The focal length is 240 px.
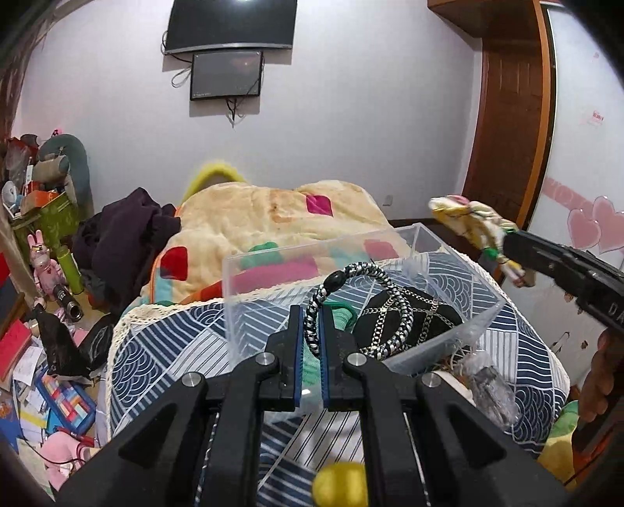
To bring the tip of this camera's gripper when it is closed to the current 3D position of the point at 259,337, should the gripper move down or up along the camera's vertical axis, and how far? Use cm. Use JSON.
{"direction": "down", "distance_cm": 5.7}

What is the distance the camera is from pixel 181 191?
50.92 inches

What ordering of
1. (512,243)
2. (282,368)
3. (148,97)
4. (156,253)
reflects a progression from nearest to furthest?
(282,368) → (512,243) → (156,253) → (148,97)

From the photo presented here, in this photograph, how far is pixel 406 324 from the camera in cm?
12.1

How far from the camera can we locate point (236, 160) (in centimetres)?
132.2

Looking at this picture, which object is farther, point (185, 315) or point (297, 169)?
point (297, 169)

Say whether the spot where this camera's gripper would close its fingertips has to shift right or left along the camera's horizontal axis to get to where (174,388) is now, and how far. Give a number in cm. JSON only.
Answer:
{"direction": "left", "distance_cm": 4.4}

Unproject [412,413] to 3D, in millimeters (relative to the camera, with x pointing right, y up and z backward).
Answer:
(33, -53, -61)

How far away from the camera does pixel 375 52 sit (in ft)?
3.79

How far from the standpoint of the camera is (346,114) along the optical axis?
1370 millimetres

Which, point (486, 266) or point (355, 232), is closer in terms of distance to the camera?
point (355, 232)

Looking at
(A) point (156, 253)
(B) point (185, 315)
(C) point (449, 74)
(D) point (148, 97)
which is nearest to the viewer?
(B) point (185, 315)

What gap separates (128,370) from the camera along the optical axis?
18.8 cm

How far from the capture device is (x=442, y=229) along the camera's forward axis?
2.10 m

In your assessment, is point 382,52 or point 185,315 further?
point 382,52

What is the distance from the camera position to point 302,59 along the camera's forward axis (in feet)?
3.57

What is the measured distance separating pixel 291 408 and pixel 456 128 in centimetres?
238.3

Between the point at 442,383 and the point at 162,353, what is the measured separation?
272 millimetres

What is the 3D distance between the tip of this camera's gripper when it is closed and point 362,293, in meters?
0.18

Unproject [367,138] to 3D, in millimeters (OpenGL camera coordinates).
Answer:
(386, 796, -1510)

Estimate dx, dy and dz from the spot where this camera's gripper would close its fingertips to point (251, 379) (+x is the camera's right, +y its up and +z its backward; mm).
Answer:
(-19, -6, 62)

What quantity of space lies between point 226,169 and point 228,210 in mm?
794

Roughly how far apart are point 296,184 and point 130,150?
1.11 metres

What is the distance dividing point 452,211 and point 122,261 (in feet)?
2.07

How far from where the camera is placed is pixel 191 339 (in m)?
0.24

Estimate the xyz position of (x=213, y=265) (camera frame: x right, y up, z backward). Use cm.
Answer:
(-23.5, -3.0, -53.6)

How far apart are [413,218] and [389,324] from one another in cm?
208.0
